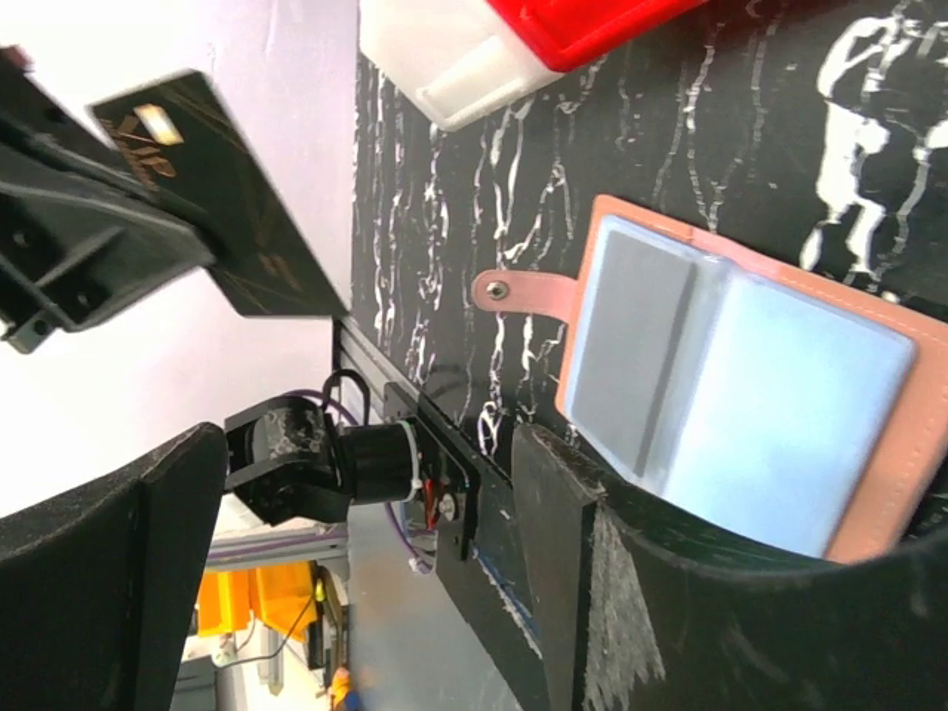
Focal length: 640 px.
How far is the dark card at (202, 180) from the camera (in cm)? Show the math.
Actual size: about 8.2 cm
Edges: (144, 87), (287, 316)
Size in the image = sqrt((287 - 144)^2 + (316 - 87)^2) = 270 px
Distance from the camera = focal length * actual size / size in the image = 640 * 8.2 / 270 = 19.4 cm
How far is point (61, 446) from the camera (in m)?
0.74
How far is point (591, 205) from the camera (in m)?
0.29
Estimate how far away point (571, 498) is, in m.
0.10
